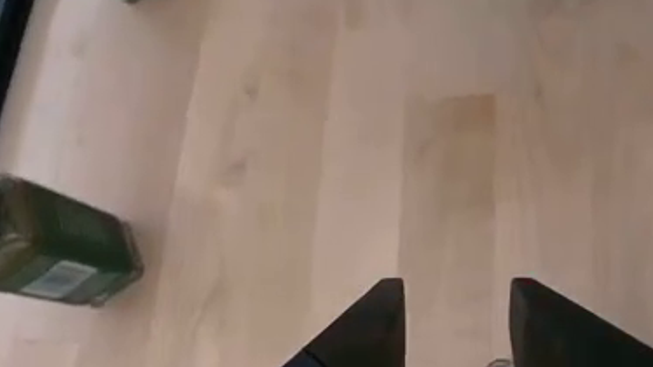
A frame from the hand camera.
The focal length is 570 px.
Question: Someone who gets it wrong says the green-lidded spice jar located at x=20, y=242 is on which side of the gripper in the camera view, right or left?
Answer: Right.

Question: Drag the green-lidded spice jar horizontally toward the nearest side edge of the frame. Which of its sides is at the back, right or left?
Answer: Right.

